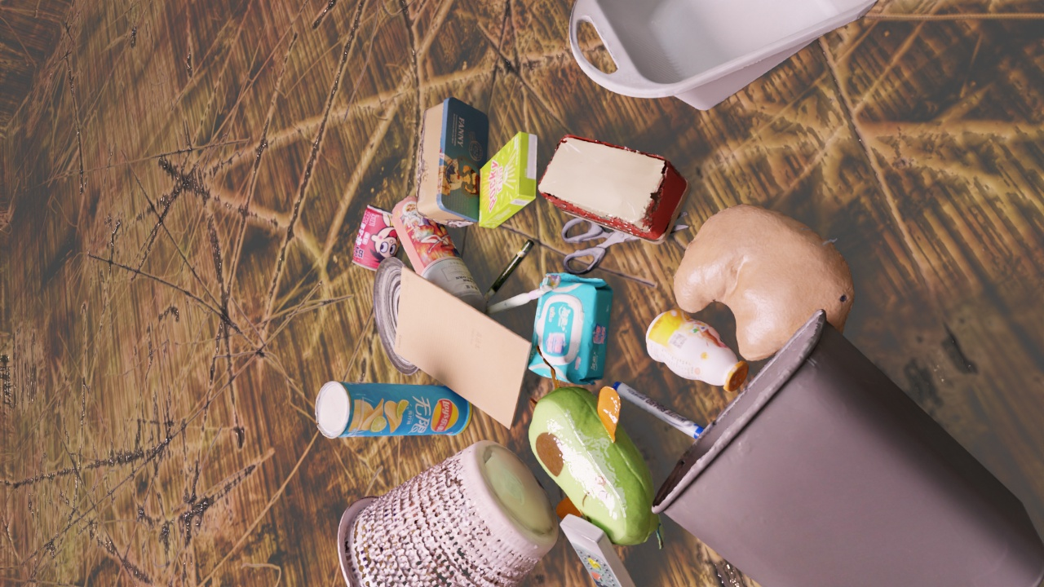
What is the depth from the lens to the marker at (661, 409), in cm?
83.4
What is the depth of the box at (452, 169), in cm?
106.8
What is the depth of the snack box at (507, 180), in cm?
99.1
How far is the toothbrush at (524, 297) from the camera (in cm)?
95.8
